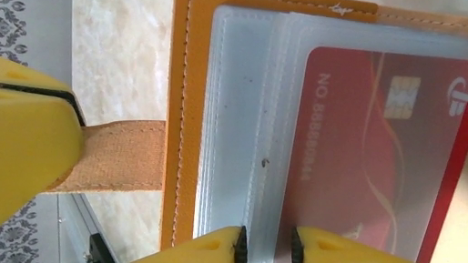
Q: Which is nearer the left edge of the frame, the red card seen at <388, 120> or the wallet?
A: the wallet
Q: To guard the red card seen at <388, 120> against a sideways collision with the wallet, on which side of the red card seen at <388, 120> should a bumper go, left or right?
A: left
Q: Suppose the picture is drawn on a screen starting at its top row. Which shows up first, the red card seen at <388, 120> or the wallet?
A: the wallet
